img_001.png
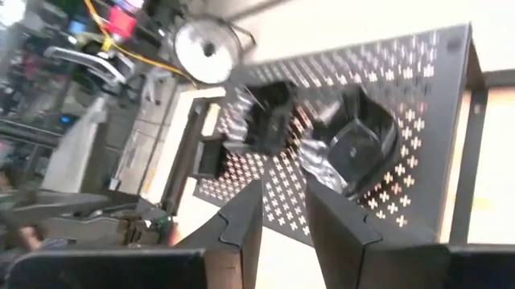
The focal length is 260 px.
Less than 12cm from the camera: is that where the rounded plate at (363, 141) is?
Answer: No
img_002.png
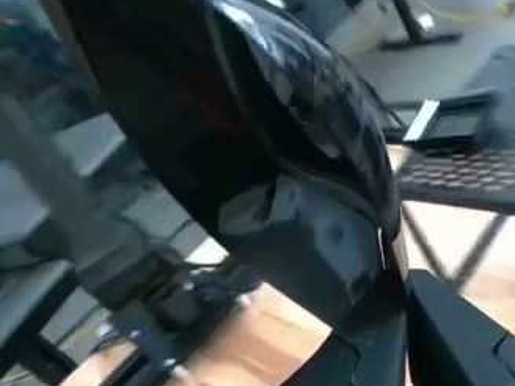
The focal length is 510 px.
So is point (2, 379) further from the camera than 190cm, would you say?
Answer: No
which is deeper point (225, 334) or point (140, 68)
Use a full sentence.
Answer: Out of point (225, 334) and point (140, 68), the one further from the camera is point (225, 334).
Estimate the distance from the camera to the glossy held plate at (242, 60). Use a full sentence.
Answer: Along the camera's viewing axis, the glossy held plate at (242, 60) is 9.6cm out.
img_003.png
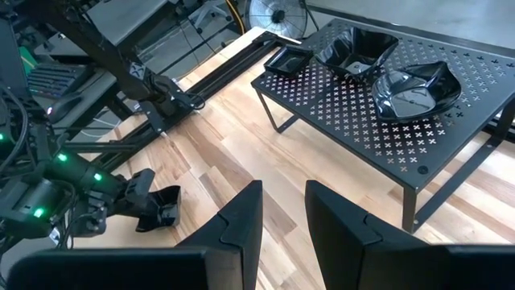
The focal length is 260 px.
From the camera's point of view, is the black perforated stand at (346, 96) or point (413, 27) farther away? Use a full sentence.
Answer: When point (413, 27) and the black perforated stand at (346, 96) are compared by camera distance, the farther is point (413, 27).
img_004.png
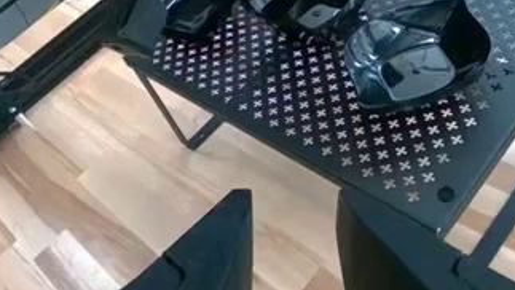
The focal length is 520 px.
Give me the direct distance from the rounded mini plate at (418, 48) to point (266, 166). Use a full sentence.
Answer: The 3D distance between the rounded mini plate at (418, 48) and point (266, 166) comes to 23.2cm.
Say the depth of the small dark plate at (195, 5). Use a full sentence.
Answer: The range from the camera to the small dark plate at (195, 5) is 44.6cm.
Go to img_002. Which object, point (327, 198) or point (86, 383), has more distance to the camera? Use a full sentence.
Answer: Between point (86, 383) and point (327, 198), the one that lies farther from the camera is point (86, 383).
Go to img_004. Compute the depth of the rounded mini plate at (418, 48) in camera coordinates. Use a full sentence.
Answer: The estimated depth of the rounded mini plate at (418, 48) from the camera is 32.5cm.
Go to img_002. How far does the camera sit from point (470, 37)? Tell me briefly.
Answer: Point (470, 37) appears at a camera distance of 287.5cm.
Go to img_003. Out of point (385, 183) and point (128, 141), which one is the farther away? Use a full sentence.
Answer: Of point (385, 183) and point (128, 141), the one with the larger depth is point (128, 141).
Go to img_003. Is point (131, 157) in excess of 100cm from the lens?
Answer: No
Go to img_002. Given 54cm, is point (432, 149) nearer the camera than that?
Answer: Yes
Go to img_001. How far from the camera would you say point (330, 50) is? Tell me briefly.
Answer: Point (330, 50) sits 30.2cm from the camera.
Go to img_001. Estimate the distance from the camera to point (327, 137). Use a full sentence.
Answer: From where the picture was taken, point (327, 137) is about 23.3cm away.
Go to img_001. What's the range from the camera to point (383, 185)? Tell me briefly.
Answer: The distance from the camera to point (383, 185) is 21.7cm.
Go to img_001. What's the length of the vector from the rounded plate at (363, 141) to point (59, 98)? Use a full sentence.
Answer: Measured in 3D, the distance from the rounded plate at (363, 141) to point (59, 98) is 392.6cm.
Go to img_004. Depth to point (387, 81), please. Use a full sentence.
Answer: From where the picture was taken, point (387, 81) is about 32.1cm away.
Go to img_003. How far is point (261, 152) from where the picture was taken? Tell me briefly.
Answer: Point (261, 152) lies at roughly 54.7cm from the camera.
